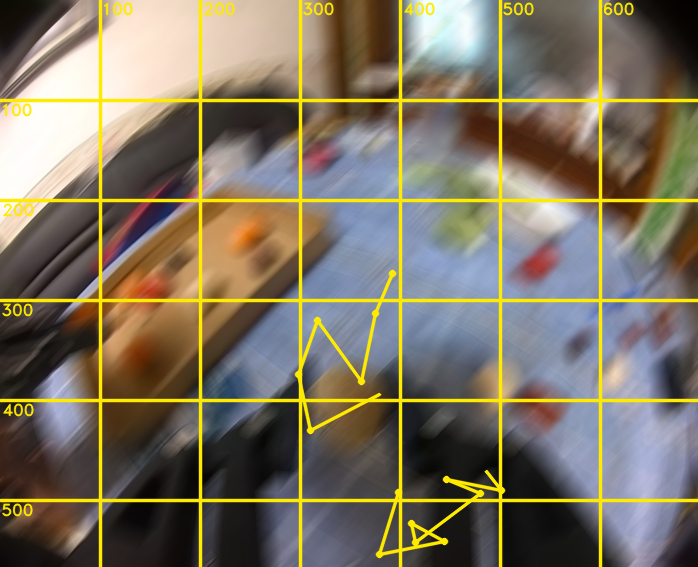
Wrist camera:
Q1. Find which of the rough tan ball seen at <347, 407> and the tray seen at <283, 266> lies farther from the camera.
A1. the tray

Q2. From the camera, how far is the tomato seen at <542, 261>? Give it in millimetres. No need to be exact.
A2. 242 mm

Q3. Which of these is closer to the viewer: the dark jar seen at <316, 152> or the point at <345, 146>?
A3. the dark jar seen at <316, 152>

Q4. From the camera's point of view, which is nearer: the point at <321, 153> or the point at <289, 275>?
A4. the point at <289, 275>

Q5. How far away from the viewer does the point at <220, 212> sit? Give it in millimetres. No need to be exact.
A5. 356 mm

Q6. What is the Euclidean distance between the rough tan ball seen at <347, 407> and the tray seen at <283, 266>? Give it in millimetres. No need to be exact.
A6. 166 mm

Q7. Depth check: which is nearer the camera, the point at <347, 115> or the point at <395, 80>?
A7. the point at <395, 80>

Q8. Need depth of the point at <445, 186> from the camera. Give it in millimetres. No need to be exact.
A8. 356 mm

